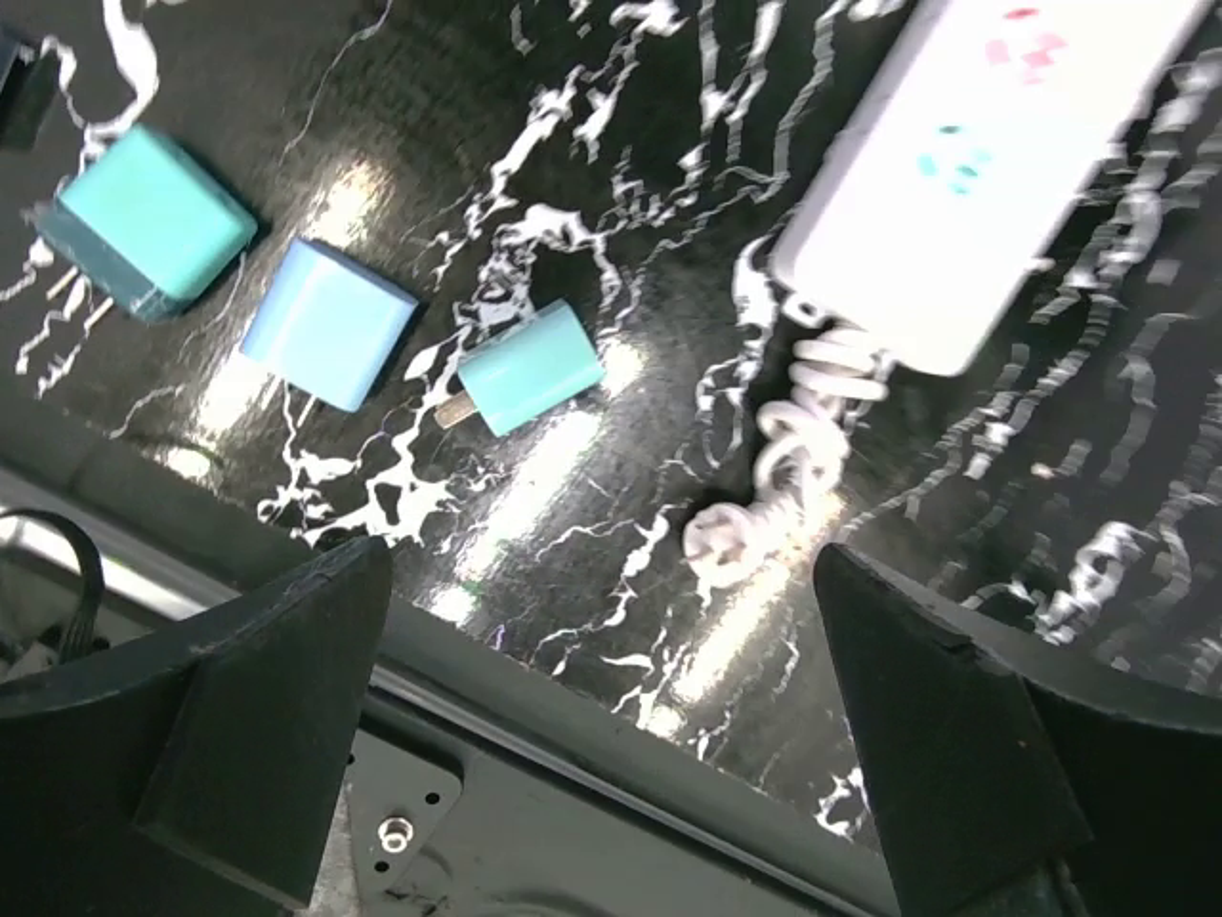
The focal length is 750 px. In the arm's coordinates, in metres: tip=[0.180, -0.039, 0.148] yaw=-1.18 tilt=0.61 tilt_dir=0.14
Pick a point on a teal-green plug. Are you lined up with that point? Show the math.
Teal-green plug: at (541, 363)
Where the gripper would land if it went straight down: (544, 416)
Gap right in the picture ≈ -0.005 m
Gap up in the picture ≈ 0.026 m
Picture right, in the arm's axes = (cos(yaw), sin(yaw)) = (cos(-1.18), sin(-1.18)) = (0.381, -0.925)
Picture up, in the arm's axes = (-sin(yaw), cos(yaw)) = (0.925, 0.381)
Move = gap right * picture right + gap up * picture up = -0.005 * (0.381, -0.925) + 0.026 * (0.925, 0.381) = (0.022, 0.015) m
New position = tip + move = (0.180, -0.039) + (0.022, 0.015) = (0.202, -0.024) m
Length of the move = sqrt(0.022^2 + 0.015^2) = 0.027 m
Lined up (within 0.02 m)? 0.027 >= 0.02, so no
